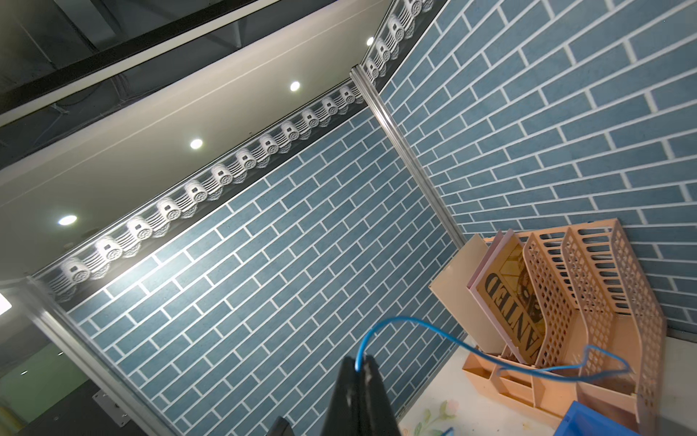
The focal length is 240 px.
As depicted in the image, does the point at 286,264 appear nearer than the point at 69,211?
No

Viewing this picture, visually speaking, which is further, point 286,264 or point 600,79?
point 286,264

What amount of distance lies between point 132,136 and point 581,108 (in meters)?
0.82

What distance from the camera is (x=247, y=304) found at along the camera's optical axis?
0.70 metres

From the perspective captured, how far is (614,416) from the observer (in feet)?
1.52

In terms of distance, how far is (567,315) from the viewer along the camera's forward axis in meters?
0.67

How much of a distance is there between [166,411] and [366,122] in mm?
965

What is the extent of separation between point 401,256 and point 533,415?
19.58 inches

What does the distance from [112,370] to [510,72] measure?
111.2cm

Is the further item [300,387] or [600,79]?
[300,387]

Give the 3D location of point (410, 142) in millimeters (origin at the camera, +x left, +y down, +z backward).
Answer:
(-207, -272, -857)

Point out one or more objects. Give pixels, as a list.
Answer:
- blue cable [392,320]

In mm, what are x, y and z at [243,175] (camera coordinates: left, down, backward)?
(309, -135, -701)

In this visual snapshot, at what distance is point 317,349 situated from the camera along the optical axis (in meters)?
0.76

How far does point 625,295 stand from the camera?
0.48 m

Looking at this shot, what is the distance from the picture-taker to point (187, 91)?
441mm

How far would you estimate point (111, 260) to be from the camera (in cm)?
60.1

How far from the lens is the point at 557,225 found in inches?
24.71
